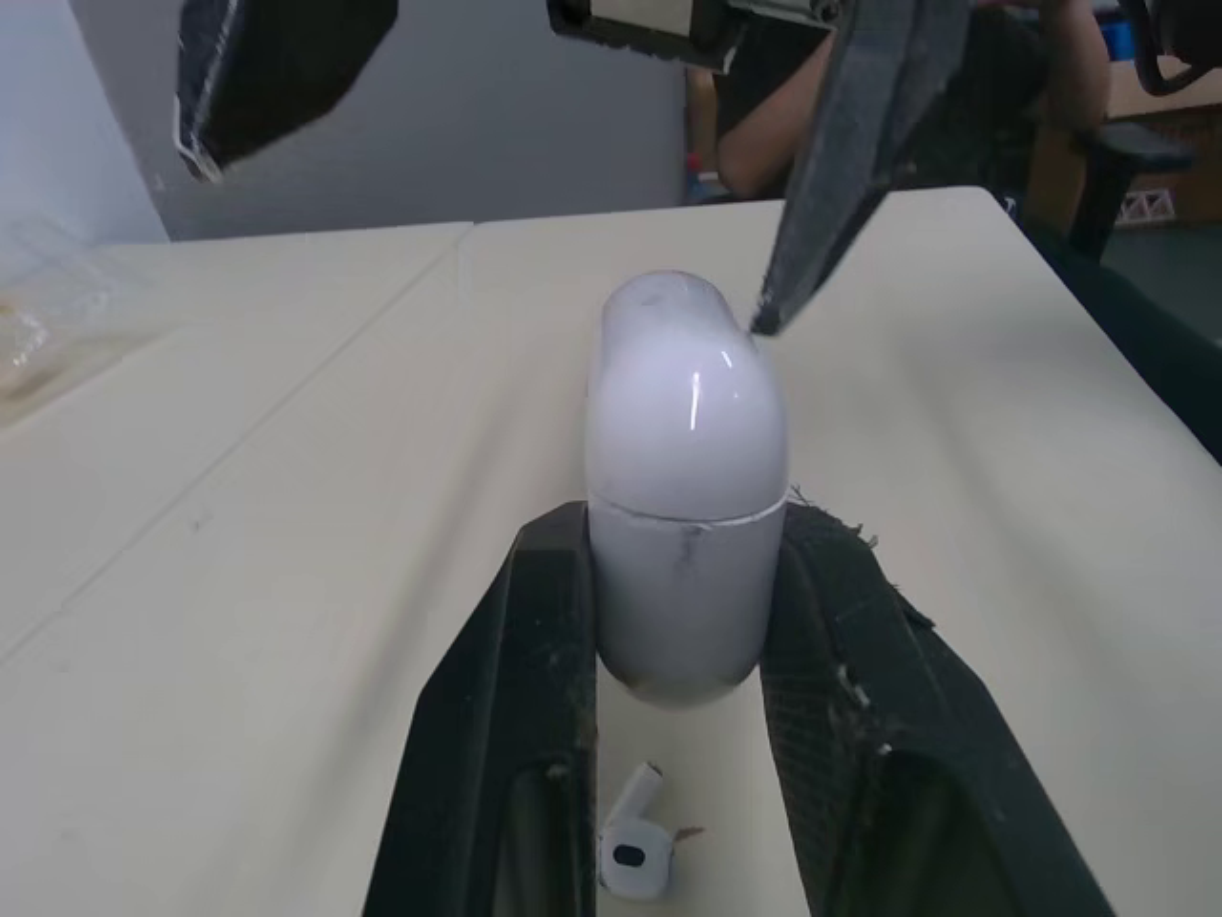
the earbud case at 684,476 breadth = 2 centimetres.
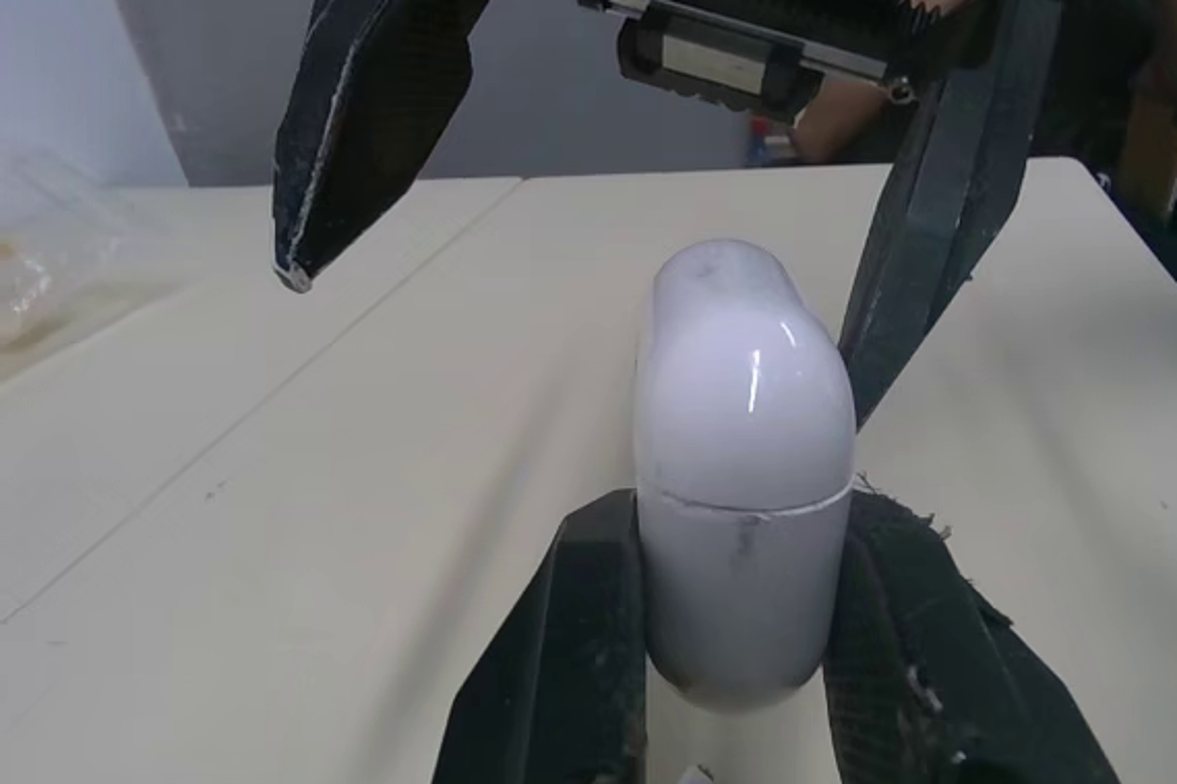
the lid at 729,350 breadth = 2 centimetres.
